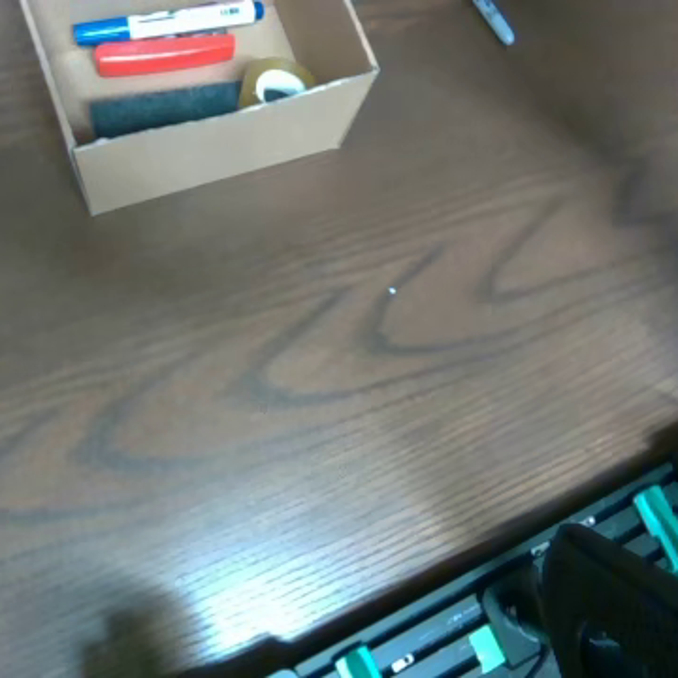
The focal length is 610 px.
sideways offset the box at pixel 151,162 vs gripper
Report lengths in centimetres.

Left: 6.4 centimetres

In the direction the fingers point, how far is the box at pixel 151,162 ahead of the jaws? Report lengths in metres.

0.316 metres

